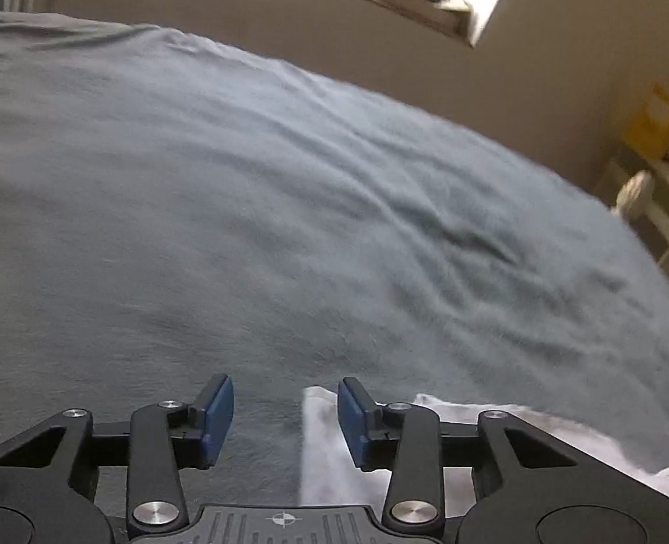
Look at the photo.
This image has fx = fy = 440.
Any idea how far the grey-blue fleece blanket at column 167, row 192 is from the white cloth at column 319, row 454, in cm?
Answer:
Around 21.1cm, point to point.
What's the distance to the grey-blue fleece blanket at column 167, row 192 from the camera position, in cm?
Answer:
I'd say 29.7cm.
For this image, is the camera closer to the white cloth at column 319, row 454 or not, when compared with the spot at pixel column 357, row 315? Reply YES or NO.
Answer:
YES
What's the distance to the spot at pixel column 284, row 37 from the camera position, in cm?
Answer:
Its depth is about 120.4cm.
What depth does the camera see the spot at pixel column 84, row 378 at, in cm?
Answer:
17.4cm, roughly.
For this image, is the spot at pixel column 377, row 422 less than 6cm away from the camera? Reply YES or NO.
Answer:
NO
